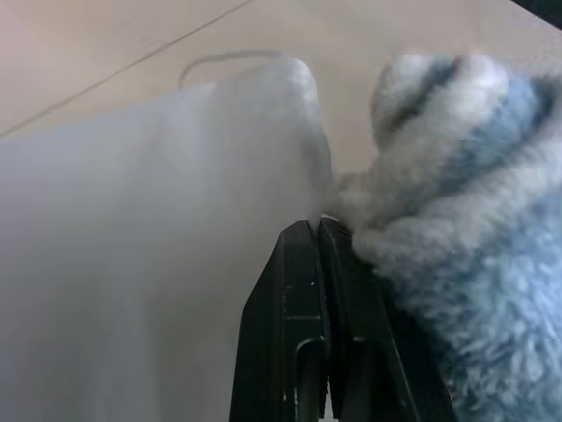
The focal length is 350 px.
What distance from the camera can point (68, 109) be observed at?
17.6 cm

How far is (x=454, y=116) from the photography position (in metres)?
0.065

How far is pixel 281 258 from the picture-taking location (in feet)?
0.227

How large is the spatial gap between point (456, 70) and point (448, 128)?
0.014 m

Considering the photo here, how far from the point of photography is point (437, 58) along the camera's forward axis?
0.072 meters

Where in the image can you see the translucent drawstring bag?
[150, 229]

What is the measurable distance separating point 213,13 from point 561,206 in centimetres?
27.2

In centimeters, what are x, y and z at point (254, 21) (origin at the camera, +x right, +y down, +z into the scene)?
(-2.0, -14.8, 27.1)

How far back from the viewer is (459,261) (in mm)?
55

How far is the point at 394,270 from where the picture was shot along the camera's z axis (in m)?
0.060

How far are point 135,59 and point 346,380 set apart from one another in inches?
8.52

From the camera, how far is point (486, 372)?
0.053 m

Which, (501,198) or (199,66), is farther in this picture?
(199,66)

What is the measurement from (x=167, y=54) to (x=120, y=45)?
0.027 metres

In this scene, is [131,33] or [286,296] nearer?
[286,296]

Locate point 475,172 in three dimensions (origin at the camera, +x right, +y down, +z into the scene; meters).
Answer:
(0.034, -0.007, 0.061)

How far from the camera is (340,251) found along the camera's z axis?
0.068 m
